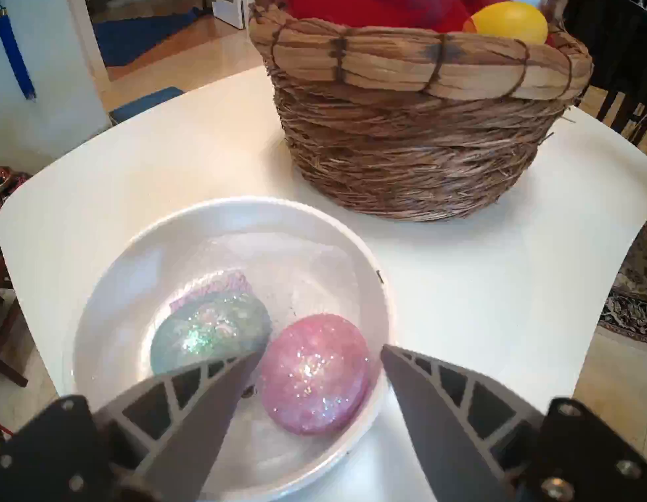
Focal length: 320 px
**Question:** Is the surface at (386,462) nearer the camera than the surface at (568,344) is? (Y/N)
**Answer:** Y

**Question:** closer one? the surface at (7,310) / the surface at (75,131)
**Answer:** surface at (7,310)

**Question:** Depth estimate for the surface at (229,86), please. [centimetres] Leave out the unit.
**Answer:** 37.5

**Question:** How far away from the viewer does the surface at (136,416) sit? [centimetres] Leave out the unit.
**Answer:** 7.1

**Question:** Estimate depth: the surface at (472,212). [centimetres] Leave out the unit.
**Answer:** 23.7

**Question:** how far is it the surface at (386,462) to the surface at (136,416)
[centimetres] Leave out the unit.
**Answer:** 11.5

